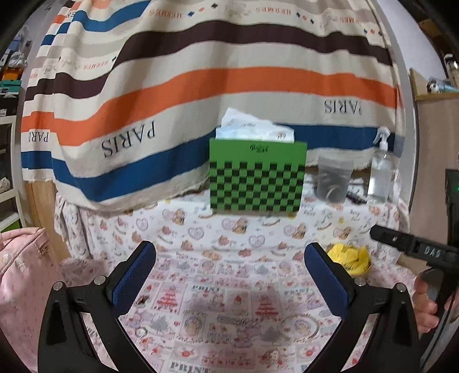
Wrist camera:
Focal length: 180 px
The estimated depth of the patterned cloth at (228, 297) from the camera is 27.4 cm.
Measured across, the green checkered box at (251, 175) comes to 17.1 cm.
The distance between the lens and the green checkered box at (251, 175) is 30.5 cm.
